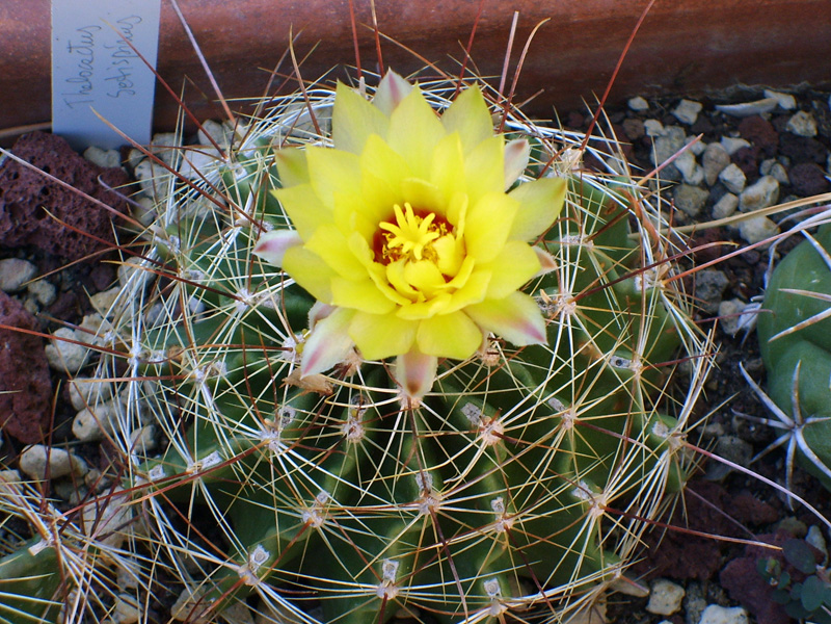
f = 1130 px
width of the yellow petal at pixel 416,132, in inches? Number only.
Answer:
0.4
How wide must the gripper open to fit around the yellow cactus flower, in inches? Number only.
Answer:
2.0
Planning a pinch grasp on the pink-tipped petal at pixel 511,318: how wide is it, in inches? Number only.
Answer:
0.3
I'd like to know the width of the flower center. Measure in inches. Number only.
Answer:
0.5
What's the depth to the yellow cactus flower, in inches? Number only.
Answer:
7.1
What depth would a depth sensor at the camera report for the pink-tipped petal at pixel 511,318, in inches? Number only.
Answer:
6.9
